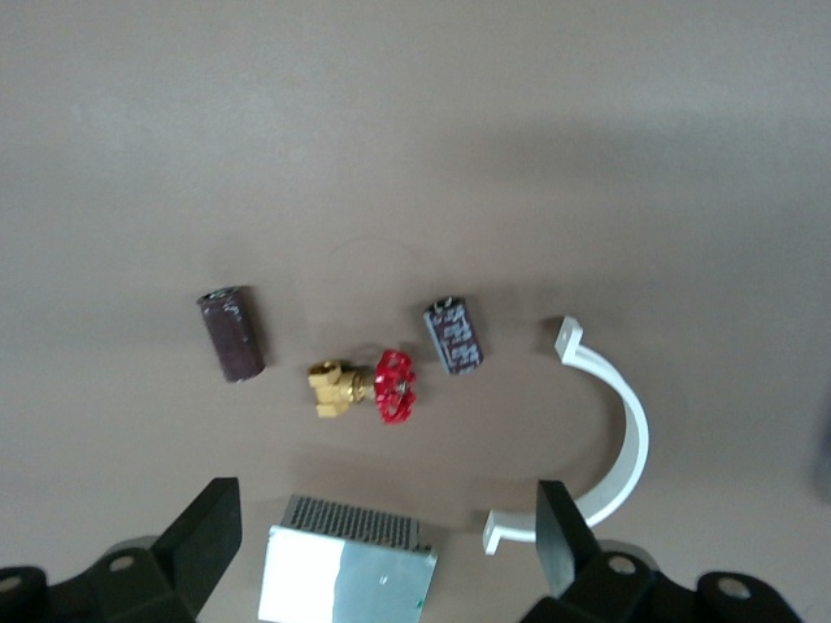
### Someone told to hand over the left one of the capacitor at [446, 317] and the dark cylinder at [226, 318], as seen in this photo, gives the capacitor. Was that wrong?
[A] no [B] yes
B

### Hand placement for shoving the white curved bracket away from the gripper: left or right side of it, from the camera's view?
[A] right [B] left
B

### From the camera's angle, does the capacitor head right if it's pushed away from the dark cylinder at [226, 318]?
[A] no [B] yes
B

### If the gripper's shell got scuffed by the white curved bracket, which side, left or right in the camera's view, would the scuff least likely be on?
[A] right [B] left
B

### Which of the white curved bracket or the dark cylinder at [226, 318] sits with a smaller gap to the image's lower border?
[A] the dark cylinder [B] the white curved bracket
B

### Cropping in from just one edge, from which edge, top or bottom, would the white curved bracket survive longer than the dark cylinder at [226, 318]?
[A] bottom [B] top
B

